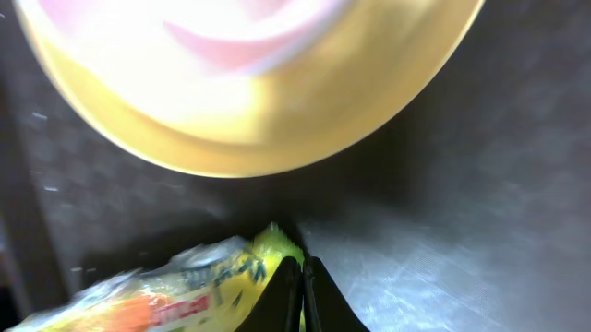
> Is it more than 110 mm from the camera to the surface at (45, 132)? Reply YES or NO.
YES.
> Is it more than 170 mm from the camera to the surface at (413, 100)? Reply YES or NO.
NO.
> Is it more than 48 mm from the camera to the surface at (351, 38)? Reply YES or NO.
YES.
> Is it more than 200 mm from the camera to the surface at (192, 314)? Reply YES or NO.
NO.
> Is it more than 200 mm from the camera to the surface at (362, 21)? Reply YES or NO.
NO.
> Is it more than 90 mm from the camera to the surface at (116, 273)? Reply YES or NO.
YES.
